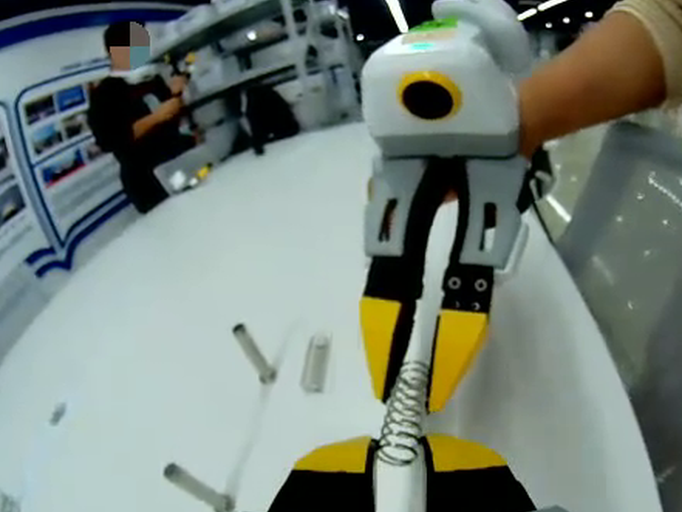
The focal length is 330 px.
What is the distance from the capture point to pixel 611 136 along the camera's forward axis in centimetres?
23.0

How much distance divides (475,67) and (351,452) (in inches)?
5.84

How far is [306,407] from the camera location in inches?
8.83

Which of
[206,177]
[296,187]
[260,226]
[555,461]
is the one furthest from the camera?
[206,177]

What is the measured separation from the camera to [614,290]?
0.684ft

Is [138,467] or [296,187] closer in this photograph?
[138,467]

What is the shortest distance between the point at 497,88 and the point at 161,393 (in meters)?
0.356

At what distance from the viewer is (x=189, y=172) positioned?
1.426 meters

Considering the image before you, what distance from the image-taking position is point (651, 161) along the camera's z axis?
7.03 inches

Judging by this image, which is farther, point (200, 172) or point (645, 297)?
point (200, 172)

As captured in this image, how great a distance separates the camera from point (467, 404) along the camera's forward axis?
0.189 meters

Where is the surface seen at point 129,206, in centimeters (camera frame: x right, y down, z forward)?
(-162.9, -40.2, 211.7)

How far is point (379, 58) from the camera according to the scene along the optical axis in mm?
124

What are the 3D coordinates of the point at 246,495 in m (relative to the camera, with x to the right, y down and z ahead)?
(-0.069, 0.155, 0.169)

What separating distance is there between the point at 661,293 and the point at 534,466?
6.45 inches

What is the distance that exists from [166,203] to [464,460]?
1.300 metres

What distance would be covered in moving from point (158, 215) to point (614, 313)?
3.844ft

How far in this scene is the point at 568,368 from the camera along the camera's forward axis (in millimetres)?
182

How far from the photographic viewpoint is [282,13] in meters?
2.123

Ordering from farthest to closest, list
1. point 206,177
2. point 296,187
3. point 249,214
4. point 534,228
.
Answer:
1. point 206,177
2. point 296,187
3. point 249,214
4. point 534,228

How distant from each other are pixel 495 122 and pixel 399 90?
0.045 m

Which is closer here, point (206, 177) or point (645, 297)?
point (645, 297)

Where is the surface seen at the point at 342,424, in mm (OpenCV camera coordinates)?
(-2, 114, 203)
